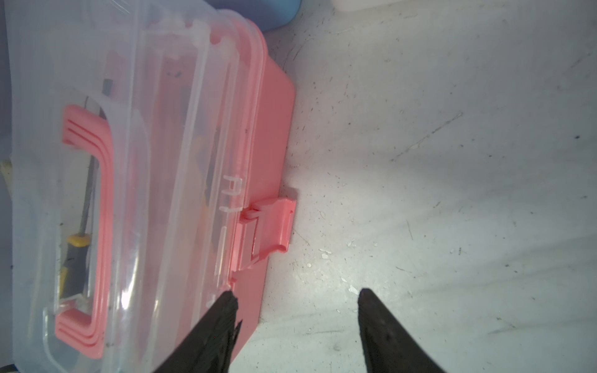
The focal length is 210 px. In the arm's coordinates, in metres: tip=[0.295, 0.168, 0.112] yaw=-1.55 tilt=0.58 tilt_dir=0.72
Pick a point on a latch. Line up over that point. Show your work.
Latch: pixel (264, 226)
Where the gripper would land: (339, 241)
Offset right in the image ≈ -0.050 m
Offset up in the image ≈ 0.017 m
Image right, in the arm's axes = (cos(yaw), sin(yaw)) = (cos(-1.55), sin(-1.55)) = (0.021, -1.000)
Image up, in the arm's axes = (-sin(yaw), cos(yaw)) = (1.000, 0.021)
Move = offset right × image right + offset up × image up = -0.050 × (0.021, -1.000) + 0.017 × (1.000, 0.021) = (0.016, 0.050) m
New position = tip + move = (0.295, 0.168) + (0.016, 0.050) = (0.311, 0.218) m
Distance to move = √(0.016² + 0.050²) = 0.052 m
Already lined up (within 0.02 m)? 0.052 ≥ 0.02, so no
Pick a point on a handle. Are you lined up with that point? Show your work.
Handle: pixel (85, 130)
Where the gripper would land: (339, 241)
Offset right in the image ≈ -0.110 m
Offset up in the image ≈ 0.075 m
Image right, in the arm's axes = (cos(yaw), sin(yaw)) = (cos(-1.55), sin(-1.55)) = (0.021, -1.000)
Image up, in the arm's axes = (-sin(yaw), cos(yaw)) = (1.000, 0.021)
Move = offset right × image right + offset up × image up = -0.110 × (0.021, -1.000) + 0.075 × (1.000, 0.021) = (0.073, 0.112) m
New position = tip + move = (0.295, 0.168) + (0.073, 0.112) = (0.368, 0.280) m
Distance to move = √(0.073² + 0.112²) = 0.134 m
Lined up (within 0.02 m)? 0.134 ≥ 0.02, so no
